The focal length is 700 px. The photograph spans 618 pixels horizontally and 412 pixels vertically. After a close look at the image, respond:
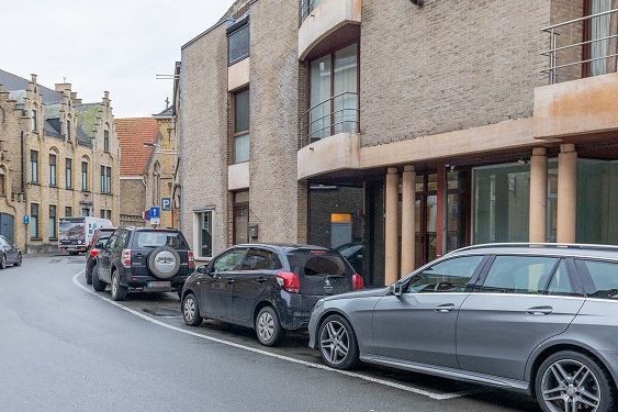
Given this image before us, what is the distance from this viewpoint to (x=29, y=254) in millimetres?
49072

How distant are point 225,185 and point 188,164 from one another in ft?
10.8

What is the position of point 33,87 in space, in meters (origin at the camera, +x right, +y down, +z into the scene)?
(-20.64, -8.87, 50.68)

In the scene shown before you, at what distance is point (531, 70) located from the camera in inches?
445

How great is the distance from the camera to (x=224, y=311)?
10.9 m

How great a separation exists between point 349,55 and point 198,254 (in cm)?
1038

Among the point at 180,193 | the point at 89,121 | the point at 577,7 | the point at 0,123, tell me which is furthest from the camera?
the point at 89,121

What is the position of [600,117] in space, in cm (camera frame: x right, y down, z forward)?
(399, -123, 988)

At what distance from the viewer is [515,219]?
1382 cm

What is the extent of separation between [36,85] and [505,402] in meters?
53.0

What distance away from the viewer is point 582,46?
444 inches

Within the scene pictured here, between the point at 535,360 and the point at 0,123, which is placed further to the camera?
the point at 0,123

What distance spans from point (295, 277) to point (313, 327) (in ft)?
3.89

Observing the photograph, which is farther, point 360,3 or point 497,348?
point 360,3

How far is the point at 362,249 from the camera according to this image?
18.7 metres

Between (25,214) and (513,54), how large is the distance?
4550cm

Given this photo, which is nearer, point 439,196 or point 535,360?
point 535,360

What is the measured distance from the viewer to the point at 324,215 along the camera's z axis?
19686 mm

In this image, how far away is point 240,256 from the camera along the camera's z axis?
11003 millimetres

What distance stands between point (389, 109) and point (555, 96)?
14.7 ft

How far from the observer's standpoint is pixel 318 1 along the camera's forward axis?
687 inches

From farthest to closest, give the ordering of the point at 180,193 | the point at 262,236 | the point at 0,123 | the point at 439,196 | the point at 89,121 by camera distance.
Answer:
the point at 89,121
the point at 0,123
the point at 180,193
the point at 262,236
the point at 439,196

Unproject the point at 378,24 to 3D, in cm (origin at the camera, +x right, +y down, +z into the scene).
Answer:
(144, -382, 1478)
